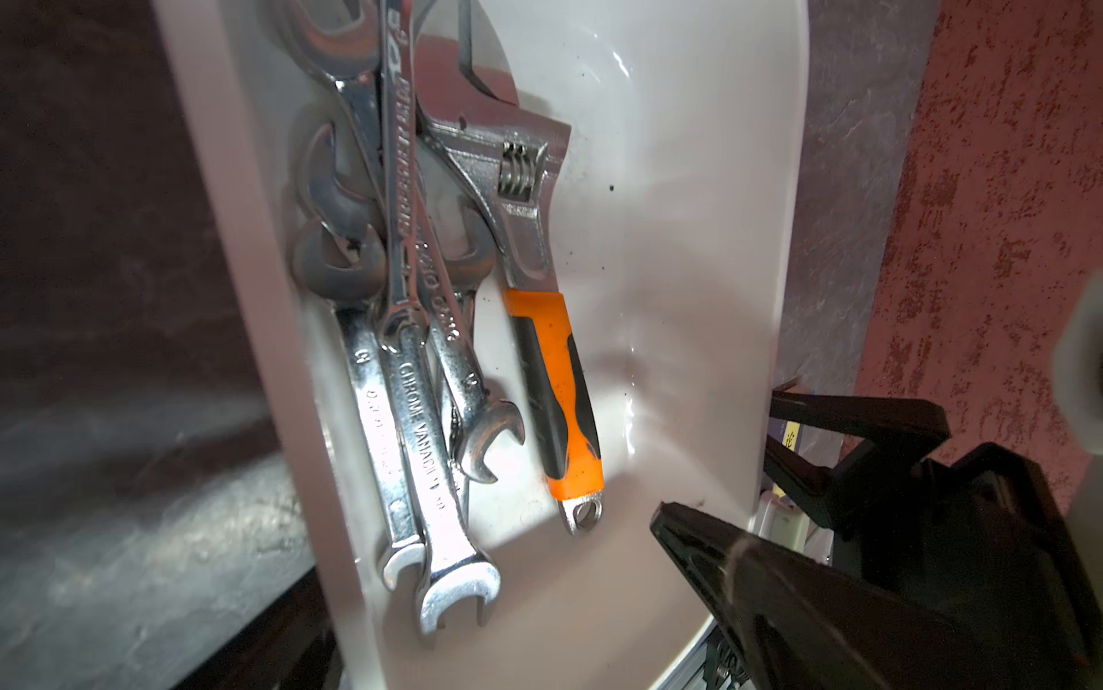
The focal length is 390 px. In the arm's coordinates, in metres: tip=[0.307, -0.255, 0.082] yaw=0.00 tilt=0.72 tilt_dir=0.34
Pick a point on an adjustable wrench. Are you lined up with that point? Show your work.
Adjustable wrench: at (500, 147)
Spot straight below the gripper: (452, 469)
Gap right in the picture ~ 0.024 m
Gap up in the picture ~ 0.098 m
Picture right, in the arm's axes = (cos(yaw), sin(yaw)) = (cos(0.00), sin(0.00)) = (1.000, 0.000)
Picture up, in the arm's axes = (-sin(yaw), cos(yaw)) = (0.000, 1.000)
Move = gap right * picture right + gap up * picture up = 0.024 * (1.000, 0.000) + 0.098 * (0.000, 1.000) = (0.024, 0.098) m
Target = tip + move = (0.307, -0.255) + (0.024, 0.098) = (0.331, -0.157) m
Distance to move = sqrt(0.024**2 + 0.098**2) = 0.101 m
Lined up (within 0.02 m)? 0.101 >= 0.02, so no
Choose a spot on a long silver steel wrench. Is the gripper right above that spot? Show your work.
Long silver steel wrench: at (461, 573)
Spot straight below the gripper: (452, 469)
Gap right in the picture ~ 0.000 m
Gap up in the picture ~ -0.040 m
Picture right, in the arm's axes = (cos(yaw), sin(yaw)) = (cos(0.00), sin(0.00)) = (1.000, 0.000)
Picture up, in the arm's axes = (-sin(yaw), cos(yaw)) = (0.000, 1.000)
Move = gap right * picture right + gap up * picture up = 0.000 * (1.000, 0.000) + (-0.040) * (0.000, 1.000) = (0.000, -0.040) m
Target = tip + move = (0.307, -0.255) + (0.000, -0.040) = (0.307, -0.295) m
Distance to move = sqrt(0.000**2 + (-0.040)**2) = 0.040 m
Lined up (within 0.02 m)? 0.040 >= 0.02, so no
